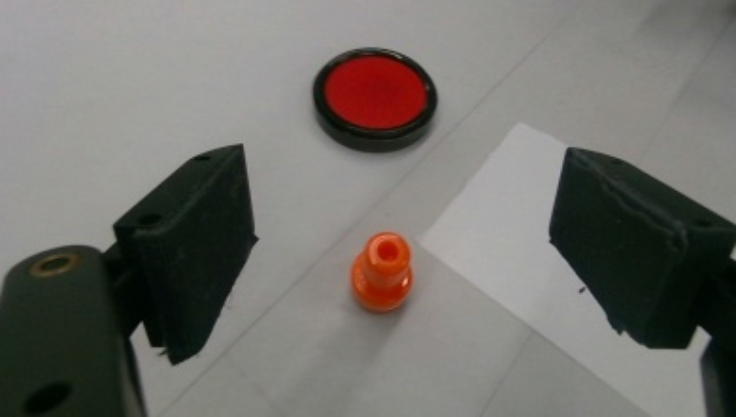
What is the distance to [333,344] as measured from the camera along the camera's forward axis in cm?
16.8

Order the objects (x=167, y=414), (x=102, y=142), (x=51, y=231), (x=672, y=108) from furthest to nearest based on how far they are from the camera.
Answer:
(x=672, y=108) → (x=102, y=142) → (x=51, y=231) → (x=167, y=414)

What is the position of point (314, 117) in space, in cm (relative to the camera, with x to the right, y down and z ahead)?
(-3.0, -5.0, 22.7)

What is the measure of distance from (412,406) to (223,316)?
8.4 cm

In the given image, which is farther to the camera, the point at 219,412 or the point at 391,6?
the point at 391,6

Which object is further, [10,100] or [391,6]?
[391,6]

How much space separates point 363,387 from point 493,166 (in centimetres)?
13.0

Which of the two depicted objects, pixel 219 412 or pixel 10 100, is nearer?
pixel 219 412

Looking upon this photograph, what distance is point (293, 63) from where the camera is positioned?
24.8cm

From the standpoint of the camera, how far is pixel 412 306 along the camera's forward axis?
17.8cm

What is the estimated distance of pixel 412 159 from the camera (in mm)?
218

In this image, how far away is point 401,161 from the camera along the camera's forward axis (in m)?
0.22

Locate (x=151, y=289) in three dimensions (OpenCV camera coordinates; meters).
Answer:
(-0.038, 0.014, 0.073)

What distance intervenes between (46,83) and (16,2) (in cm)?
7.8

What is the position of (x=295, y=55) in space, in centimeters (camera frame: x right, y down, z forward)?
(-4.4, -9.3, 25.1)

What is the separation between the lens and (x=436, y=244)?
19.3cm

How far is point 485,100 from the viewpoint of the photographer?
0.24m

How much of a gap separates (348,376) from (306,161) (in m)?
0.11

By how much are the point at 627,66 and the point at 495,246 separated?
17.4cm

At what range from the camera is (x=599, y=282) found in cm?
8.9

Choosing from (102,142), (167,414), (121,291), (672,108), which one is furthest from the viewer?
(672,108)

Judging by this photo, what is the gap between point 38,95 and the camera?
0.22 m

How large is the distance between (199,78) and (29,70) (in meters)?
0.09
